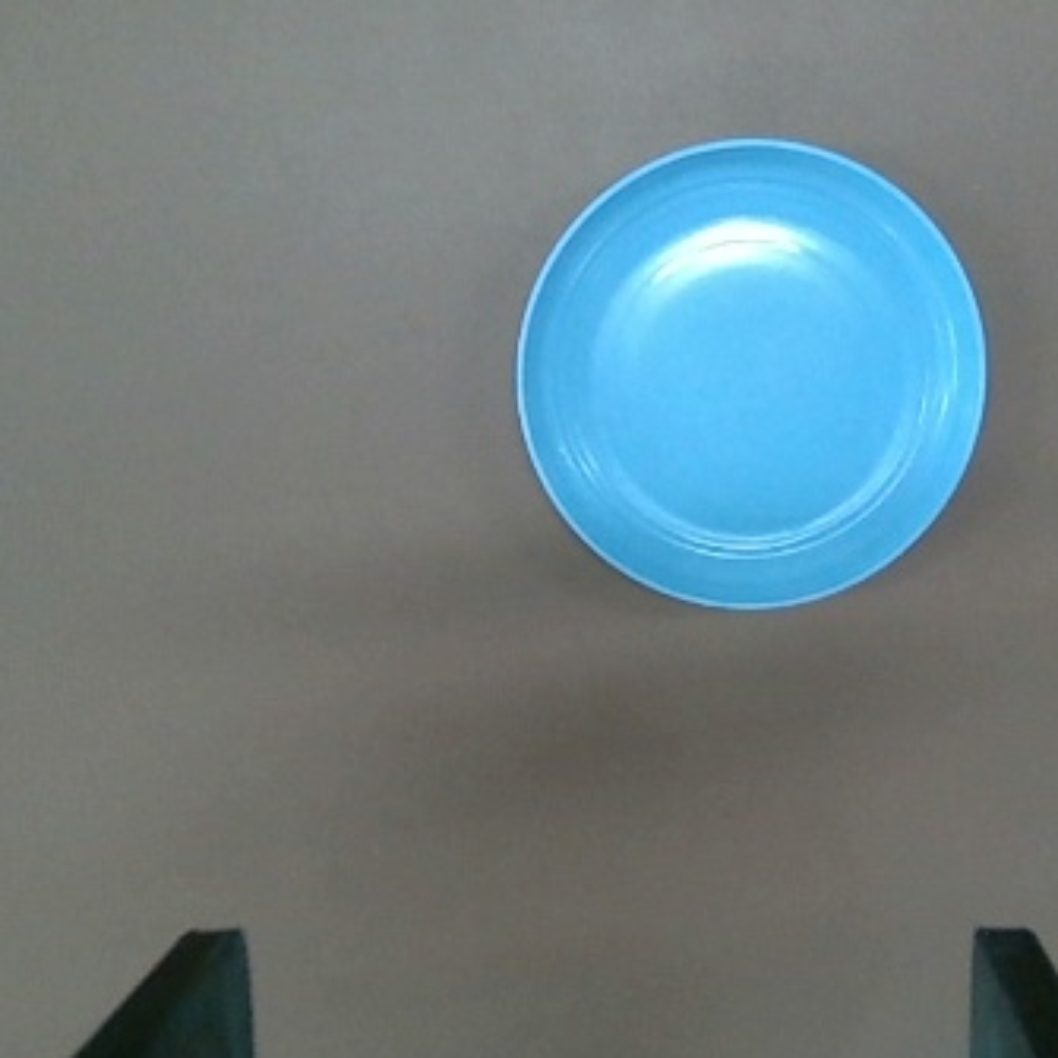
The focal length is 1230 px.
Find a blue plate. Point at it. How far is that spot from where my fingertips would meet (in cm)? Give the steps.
Where the fingertips would meet: pixel (615, 956), depth ≈ 16.4 cm
Blue plate: pixel (750, 383), depth ≈ 53.4 cm
Ahead = object depth - fingertip depth = 53.4 - 16.4 = 37.0 cm
Right of the fingertips ≈ 3.5 cm
Down from the fingertips ≈ -11.0 cm
Distance = √(ahead² + right² + down²) = √(37.0² + 3.5² + (-11.0)²) = 38.8 cm
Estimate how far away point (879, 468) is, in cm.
54.0
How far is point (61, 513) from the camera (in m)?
0.534
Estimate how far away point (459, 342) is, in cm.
52.9
